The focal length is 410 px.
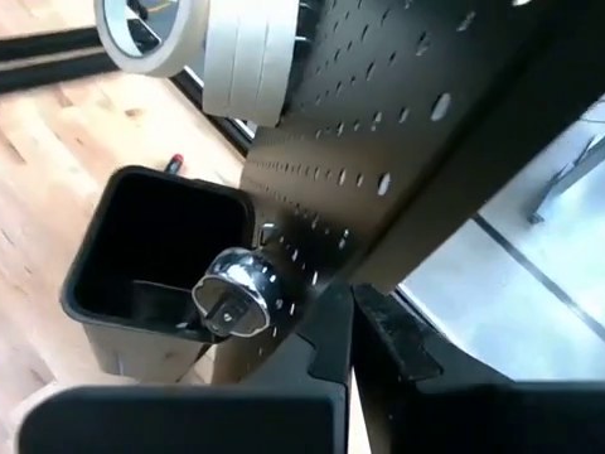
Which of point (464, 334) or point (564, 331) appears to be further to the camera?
point (564, 331)

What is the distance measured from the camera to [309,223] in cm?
16.4

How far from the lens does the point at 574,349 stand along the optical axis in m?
1.706

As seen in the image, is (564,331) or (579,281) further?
(579,281)

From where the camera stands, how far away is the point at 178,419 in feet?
0.116

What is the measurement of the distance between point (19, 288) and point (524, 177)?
8.469ft

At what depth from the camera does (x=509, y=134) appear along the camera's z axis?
0.267 feet

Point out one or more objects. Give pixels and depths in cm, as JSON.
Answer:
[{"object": "small black bin", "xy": [148, 257], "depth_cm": 33.0}]

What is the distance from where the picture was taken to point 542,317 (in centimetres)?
176.0

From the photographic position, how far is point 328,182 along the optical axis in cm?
15.6

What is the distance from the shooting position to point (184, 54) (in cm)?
27.7

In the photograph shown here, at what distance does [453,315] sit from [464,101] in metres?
1.662

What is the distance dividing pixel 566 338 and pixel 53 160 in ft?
6.527

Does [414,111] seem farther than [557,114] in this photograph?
Yes

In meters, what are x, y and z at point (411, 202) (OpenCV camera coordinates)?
(0.027, -0.006, 0.099)

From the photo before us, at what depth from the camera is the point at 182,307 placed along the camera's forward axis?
37.3cm

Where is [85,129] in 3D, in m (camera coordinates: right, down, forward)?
(-0.267, -0.120, 0.507)

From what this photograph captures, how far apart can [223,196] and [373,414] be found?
200mm
